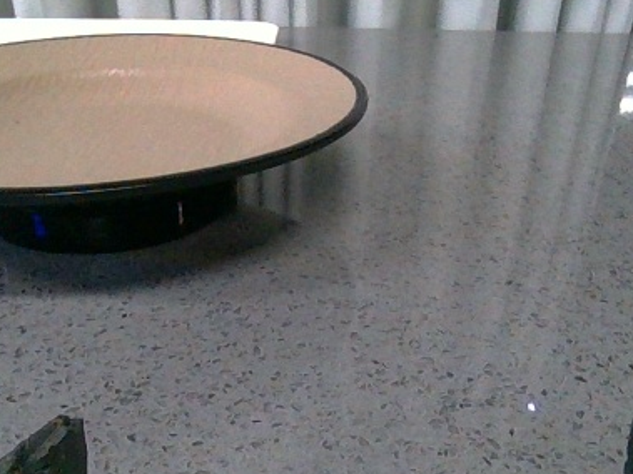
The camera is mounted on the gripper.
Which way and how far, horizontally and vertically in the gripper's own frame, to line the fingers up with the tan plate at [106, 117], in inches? Left: 4 in; down: 1 in.
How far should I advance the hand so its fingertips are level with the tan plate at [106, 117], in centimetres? ~26 cm.
